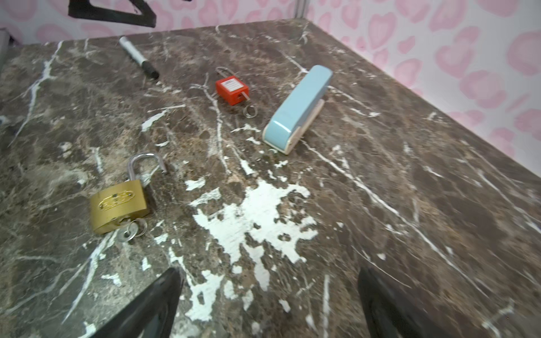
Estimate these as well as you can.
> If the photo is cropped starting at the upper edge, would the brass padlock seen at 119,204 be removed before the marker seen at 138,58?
no
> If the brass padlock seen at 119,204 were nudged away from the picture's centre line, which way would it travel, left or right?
left
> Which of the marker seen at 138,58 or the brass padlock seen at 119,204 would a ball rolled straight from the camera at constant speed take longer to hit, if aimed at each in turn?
the marker
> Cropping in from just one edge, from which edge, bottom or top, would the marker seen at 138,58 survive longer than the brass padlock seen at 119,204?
bottom
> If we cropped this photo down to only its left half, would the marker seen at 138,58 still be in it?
yes
